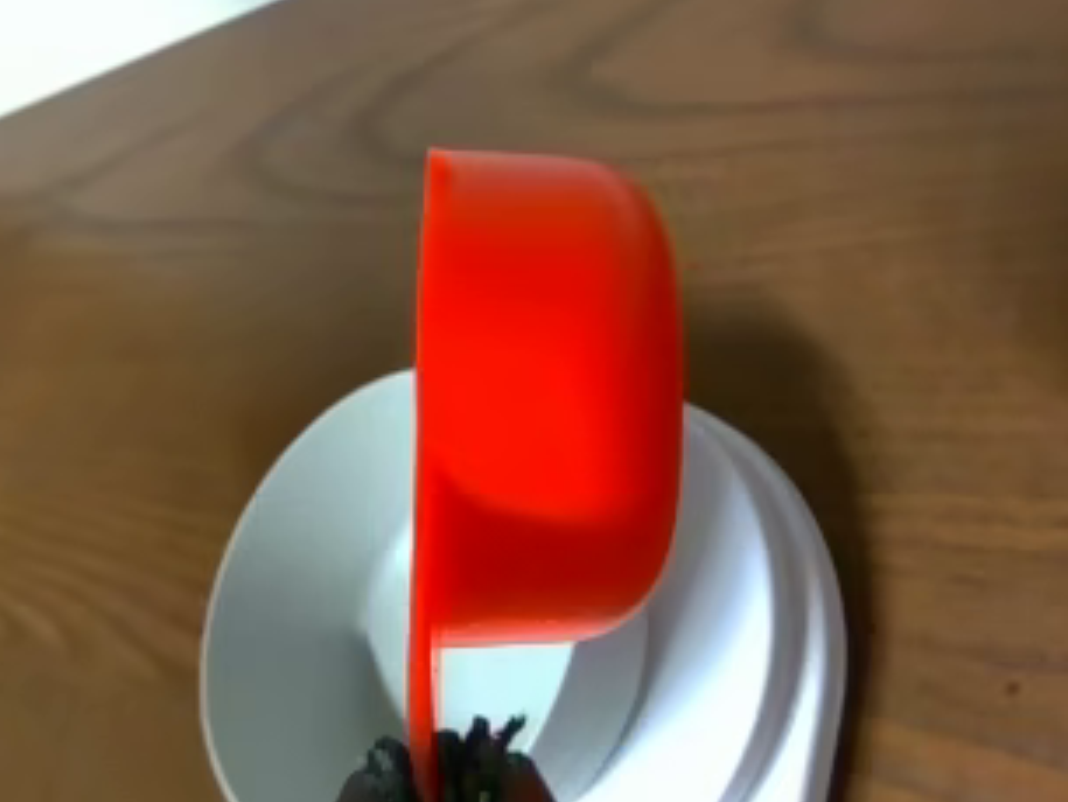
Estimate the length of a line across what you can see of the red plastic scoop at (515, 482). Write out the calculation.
Actual span ≈ 2.3 cm
Edges: (416, 480), (675, 487)
Apparent span = √((675 - 416)² + (487 - 480)²) = 259 px
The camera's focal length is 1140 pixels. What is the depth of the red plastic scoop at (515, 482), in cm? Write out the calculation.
Depth = focal length × actual span / apparent span = 1140 × 2.3 / 259 = 10.1 cm
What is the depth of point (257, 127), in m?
0.572
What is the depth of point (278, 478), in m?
0.308
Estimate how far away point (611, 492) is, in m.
0.099
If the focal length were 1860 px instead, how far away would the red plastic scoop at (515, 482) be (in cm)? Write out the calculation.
Depth = focal length × actual span / apparent span = 1860 × 2.3 / 259 = 16.5 cm
